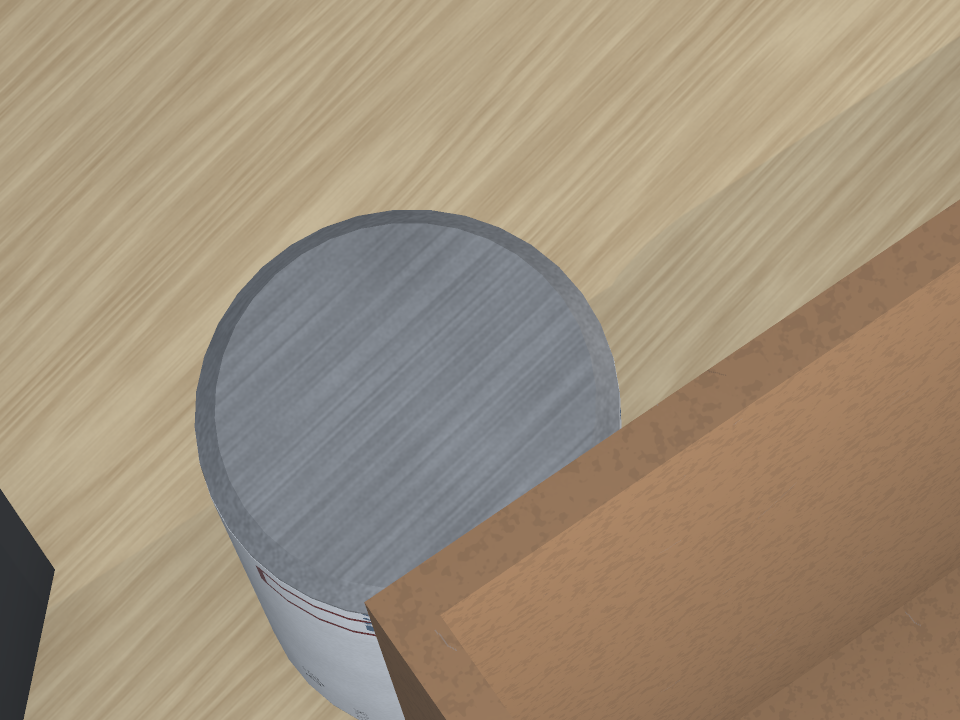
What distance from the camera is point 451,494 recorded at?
0.592 metres

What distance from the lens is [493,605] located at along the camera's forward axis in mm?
486

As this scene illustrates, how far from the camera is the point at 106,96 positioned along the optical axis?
2.419ft

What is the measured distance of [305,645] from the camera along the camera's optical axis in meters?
0.642

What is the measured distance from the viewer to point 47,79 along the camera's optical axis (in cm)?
73.9

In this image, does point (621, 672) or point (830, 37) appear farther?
point (830, 37)

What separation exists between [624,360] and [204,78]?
4.31 inches

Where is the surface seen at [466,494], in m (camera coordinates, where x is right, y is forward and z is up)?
(-0.002, 0.592, -0.023)

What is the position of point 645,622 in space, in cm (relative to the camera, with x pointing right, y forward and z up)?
(2.7, 55.7, -4.2)

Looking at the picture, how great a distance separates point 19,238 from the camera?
72.8cm

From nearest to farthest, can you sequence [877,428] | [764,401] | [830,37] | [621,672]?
[764,401] < [877,428] < [621,672] < [830,37]

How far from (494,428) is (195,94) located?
0.169 m

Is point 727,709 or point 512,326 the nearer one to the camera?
point 512,326

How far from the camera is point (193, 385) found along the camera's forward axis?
716mm

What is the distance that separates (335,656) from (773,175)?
0.156 m

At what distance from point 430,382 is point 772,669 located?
10.6cm

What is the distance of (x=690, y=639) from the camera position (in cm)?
59.0
